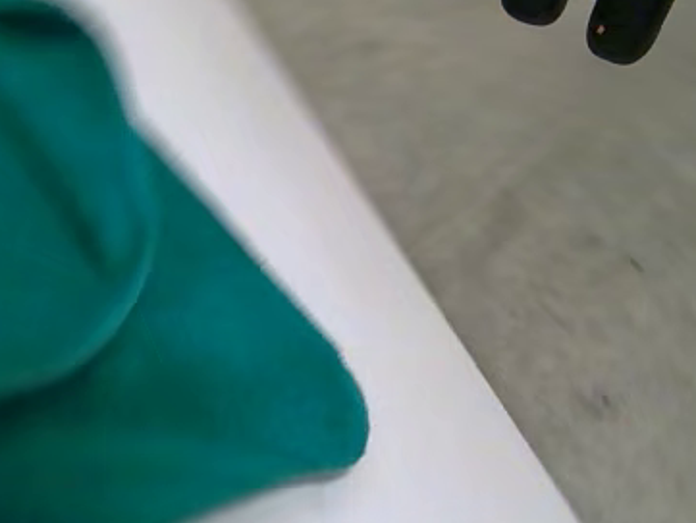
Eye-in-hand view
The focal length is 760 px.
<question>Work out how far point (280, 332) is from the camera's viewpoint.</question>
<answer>Estimated at 426 mm.</answer>
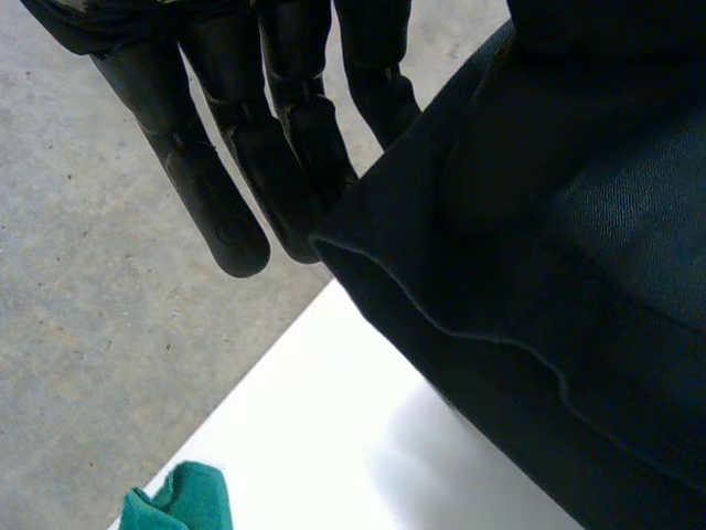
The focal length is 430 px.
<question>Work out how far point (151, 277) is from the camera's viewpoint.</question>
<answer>Estimated at 534 mm.</answer>
